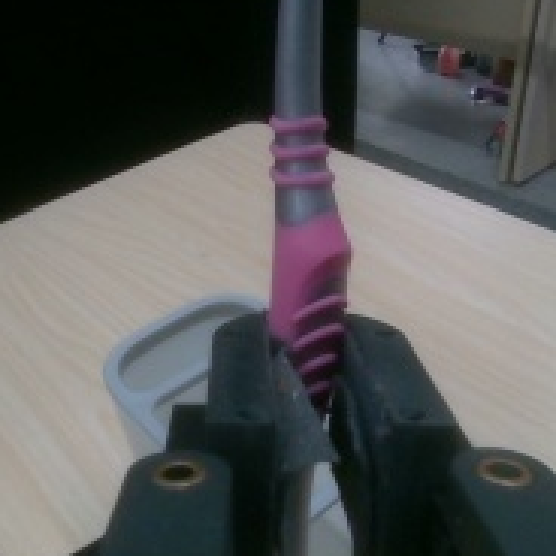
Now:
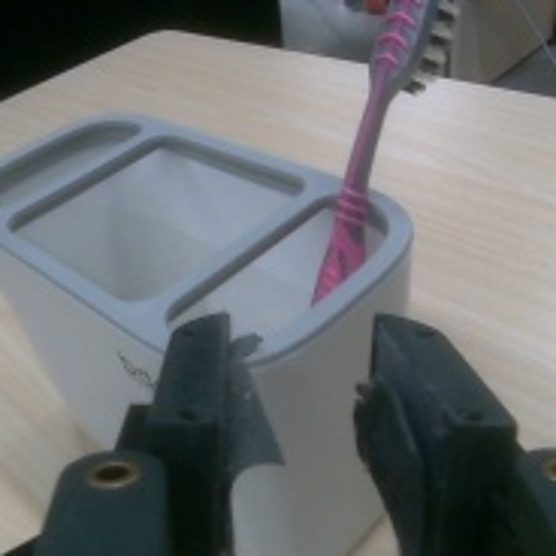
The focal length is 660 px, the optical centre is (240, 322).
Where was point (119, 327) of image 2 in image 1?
hidden
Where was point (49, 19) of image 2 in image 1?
[147, 92]
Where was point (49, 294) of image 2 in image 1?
hidden
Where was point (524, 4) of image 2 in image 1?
out of view
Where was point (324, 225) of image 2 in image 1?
hidden
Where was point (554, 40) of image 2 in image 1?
out of view
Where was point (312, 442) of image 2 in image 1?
out of view
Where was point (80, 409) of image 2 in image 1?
hidden
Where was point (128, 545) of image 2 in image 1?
on the gripper
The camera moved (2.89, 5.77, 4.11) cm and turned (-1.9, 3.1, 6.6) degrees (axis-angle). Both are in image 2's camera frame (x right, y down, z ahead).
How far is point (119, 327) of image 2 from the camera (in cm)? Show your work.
In image 1: hidden, so can't triangulate
Estimated depth ≈ 15.5 cm
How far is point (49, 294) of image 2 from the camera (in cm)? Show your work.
In image 1: hidden, so can't triangulate
Estimated depth ≈ 18.1 cm
